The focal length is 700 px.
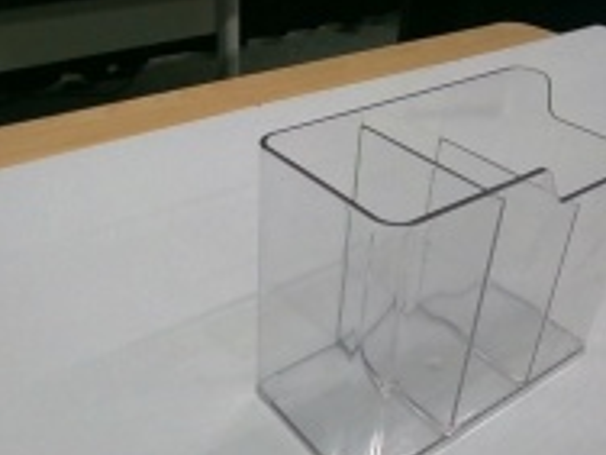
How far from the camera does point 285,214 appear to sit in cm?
20.7

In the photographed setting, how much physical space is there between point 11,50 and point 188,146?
1466 mm

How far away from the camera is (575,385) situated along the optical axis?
0.907 ft

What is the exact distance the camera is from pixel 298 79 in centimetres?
57.8

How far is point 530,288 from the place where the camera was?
0.762 feet

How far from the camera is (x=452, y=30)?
1.555 metres

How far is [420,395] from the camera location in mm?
221

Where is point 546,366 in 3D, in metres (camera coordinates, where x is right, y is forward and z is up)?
(0.092, 0.275, -0.053)

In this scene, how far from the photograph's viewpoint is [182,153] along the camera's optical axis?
0.426 m

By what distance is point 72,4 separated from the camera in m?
1.724

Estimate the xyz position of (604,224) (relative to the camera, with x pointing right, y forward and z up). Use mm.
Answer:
(102, 244, 1)

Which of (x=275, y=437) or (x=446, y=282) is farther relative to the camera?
(x=275, y=437)

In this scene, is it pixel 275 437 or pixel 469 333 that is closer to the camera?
pixel 469 333

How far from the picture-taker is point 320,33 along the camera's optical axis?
9.270 feet

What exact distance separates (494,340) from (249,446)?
89mm

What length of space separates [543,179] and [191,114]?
1.124 ft

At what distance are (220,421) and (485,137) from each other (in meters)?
0.150

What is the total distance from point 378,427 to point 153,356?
0.335 ft

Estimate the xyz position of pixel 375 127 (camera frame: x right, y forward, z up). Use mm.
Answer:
(25, 243, 35)

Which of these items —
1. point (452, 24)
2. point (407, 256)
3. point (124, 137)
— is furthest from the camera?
point (452, 24)

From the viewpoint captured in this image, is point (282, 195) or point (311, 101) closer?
point (282, 195)

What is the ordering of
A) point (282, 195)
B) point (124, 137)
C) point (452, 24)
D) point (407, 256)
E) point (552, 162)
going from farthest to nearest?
point (452, 24), point (124, 137), point (552, 162), point (282, 195), point (407, 256)

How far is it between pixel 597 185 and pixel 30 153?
0.350m
